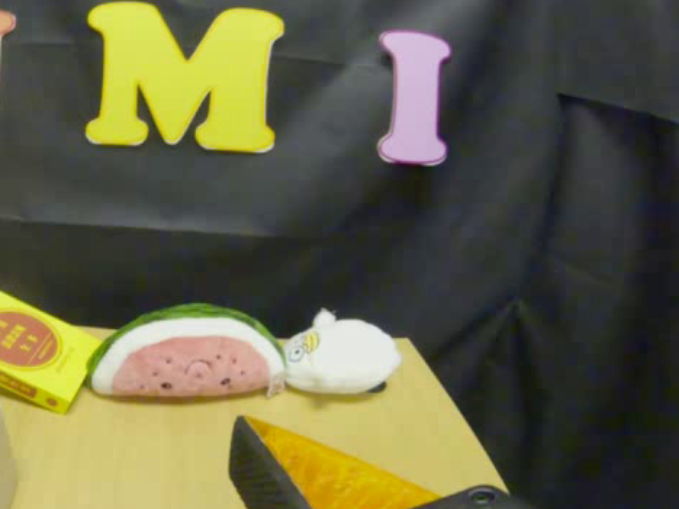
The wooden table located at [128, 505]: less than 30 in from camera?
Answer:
Yep
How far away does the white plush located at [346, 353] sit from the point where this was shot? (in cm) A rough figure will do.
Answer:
69 cm
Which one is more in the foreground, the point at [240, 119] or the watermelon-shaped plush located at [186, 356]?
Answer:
The watermelon-shaped plush located at [186, 356]
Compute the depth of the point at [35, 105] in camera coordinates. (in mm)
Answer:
664 mm
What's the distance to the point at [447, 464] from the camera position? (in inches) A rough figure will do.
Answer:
24 in
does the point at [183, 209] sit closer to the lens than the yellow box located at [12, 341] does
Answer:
Nope
